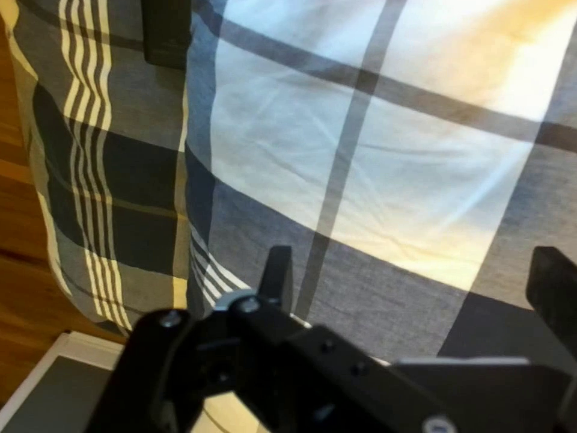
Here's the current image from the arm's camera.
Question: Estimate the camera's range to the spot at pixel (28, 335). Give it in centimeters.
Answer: 189.1 cm

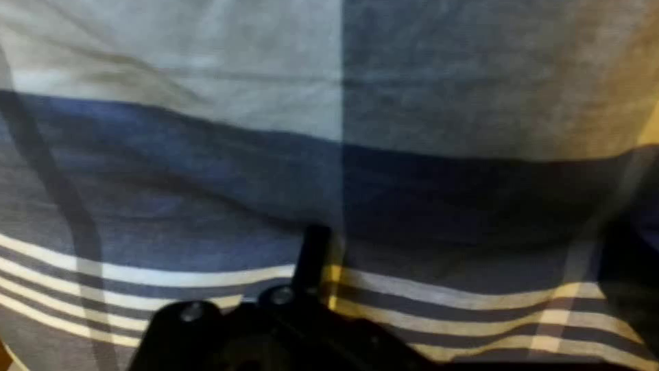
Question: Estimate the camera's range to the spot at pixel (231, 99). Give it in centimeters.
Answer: 12.5 cm

